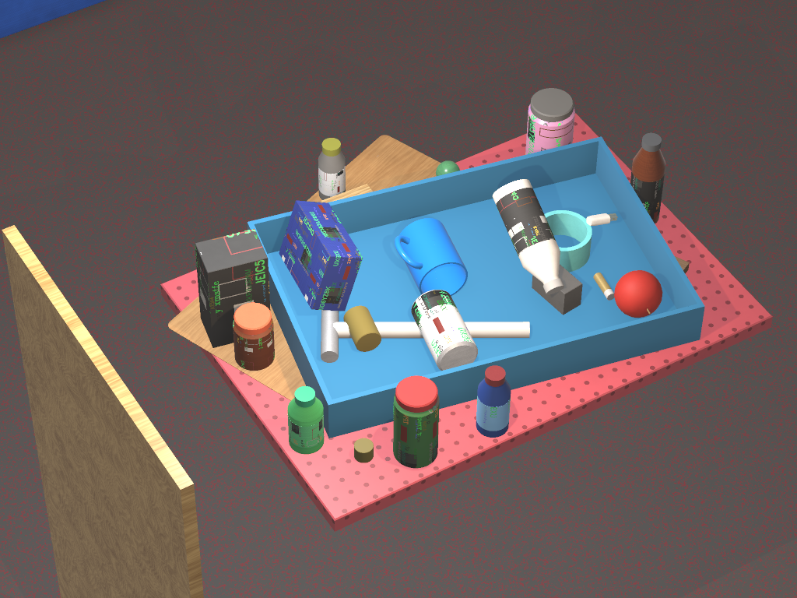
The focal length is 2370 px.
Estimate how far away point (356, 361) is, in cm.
359.3
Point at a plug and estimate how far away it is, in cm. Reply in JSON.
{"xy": [601, 219], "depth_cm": 372.6}
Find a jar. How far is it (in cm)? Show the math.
Location: (254, 336)
Endpoints: (252, 303), (255, 369)
Apparent span = sqrt((255 - 252)**2 + (369 - 303)**2) = 66 px
Actual span ~ 10.4 cm
Distance from the camera = focal length * actual span / apparent span = 2370 * 10.4 / 66 = 373.5 cm
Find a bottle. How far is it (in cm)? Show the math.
Location: (649, 174)
Endpoints: (631, 175), (663, 179)
Apparent span = sqrt((663 - 631)**2 + (179 - 175)**2) = 32 px
Actual span ~ 5.0 cm
Distance from the camera = focal length * actual span / apparent span = 2370 * 5.0 / 32 = 370.3 cm
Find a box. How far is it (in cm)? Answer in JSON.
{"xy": [320, 255], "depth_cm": 358.0}
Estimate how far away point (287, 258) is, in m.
3.686
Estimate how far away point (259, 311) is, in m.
3.536
